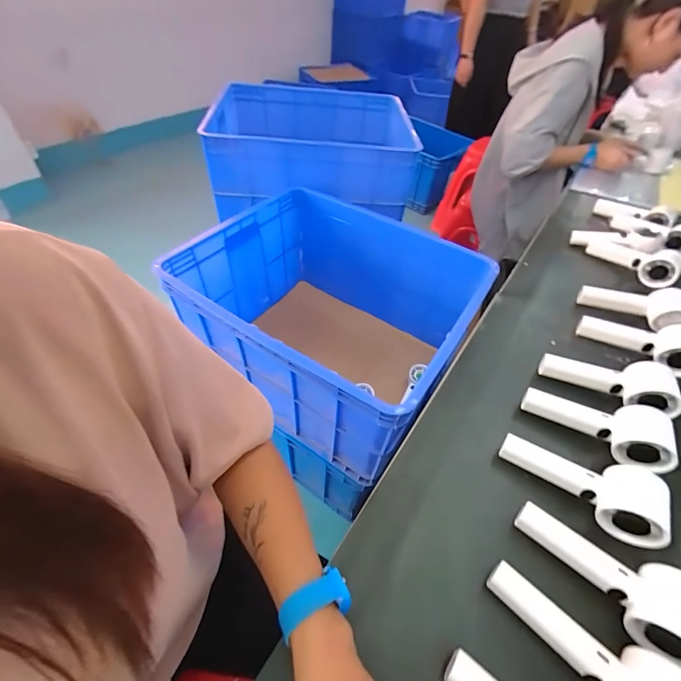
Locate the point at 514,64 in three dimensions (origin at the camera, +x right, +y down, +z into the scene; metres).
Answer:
(0.583, -0.922, 1.159)

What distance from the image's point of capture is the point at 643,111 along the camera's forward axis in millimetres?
1607

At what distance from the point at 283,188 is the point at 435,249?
0.475 m

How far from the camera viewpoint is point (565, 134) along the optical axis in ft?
3.697

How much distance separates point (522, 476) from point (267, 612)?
14.54 inches

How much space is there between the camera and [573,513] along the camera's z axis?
38.2 cm

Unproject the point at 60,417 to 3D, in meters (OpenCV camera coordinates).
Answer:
(-0.131, 0.036, 0.162)

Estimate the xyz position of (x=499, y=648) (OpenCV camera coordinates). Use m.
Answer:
(0.138, 0.268, 0.301)

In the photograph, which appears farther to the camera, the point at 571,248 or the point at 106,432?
the point at 571,248

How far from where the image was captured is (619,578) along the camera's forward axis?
0.311m

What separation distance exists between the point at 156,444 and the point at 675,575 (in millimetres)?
443

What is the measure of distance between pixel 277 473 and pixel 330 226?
2.692 ft

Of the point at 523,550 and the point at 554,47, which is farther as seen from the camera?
the point at 554,47

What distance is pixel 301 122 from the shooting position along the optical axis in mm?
1379

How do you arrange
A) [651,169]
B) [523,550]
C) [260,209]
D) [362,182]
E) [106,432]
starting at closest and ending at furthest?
[106,432] → [523,550] → [260,209] → [362,182] → [651,169]

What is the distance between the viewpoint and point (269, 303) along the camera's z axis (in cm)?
111.0

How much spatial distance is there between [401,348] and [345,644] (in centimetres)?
83.8

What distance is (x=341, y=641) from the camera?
25.5cm

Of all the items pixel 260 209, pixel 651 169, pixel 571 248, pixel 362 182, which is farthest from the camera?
pixel 651 169

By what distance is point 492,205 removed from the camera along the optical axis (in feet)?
4.415

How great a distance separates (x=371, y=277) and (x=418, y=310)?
0.578ft

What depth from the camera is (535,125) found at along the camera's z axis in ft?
3.536

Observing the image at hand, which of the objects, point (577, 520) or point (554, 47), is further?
point (554, 47)
